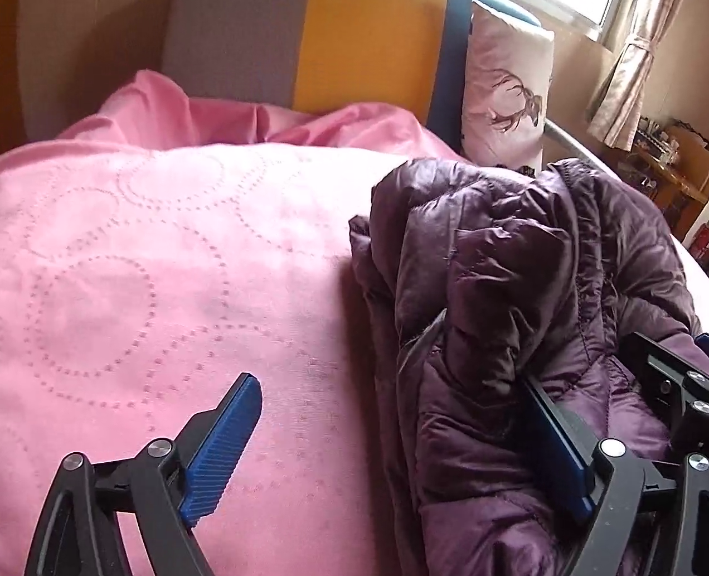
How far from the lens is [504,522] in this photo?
0.230ft

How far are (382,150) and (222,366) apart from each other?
68.5 cm

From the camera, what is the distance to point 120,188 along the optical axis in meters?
0.26

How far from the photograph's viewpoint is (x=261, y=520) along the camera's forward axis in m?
0.12

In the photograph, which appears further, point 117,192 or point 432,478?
point 117,192

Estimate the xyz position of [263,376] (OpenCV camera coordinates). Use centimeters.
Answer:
(-4.9, 4.6, 17.3)

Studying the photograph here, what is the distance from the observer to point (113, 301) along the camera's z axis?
0.18 m

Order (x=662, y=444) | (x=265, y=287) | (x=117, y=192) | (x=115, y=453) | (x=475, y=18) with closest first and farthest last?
(x=662, y=444)
(x=115, y=453)
(x=265, y=287)
(x=117, y=192)
(x=475, y=18)

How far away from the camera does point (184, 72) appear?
67.7cm

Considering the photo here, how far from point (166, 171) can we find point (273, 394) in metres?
0.25

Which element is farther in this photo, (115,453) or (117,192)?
(117,192)

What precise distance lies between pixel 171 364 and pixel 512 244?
0.17 metres

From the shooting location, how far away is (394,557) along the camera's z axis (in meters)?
0.12

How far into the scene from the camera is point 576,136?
1291 millimetres

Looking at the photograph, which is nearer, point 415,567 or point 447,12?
point 415,567

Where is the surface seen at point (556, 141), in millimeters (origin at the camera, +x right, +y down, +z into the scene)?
(617, -458, 862)

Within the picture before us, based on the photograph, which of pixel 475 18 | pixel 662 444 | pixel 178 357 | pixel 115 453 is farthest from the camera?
pixel 475 18

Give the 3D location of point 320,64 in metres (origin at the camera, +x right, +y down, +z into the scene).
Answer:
(-0.099, -0.571, 0.747)

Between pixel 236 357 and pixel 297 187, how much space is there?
17.7 centimetres

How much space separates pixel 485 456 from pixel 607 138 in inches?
66.77

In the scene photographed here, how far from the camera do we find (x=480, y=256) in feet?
0.32

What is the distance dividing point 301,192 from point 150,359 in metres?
0.19

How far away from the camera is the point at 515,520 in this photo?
0.228ft
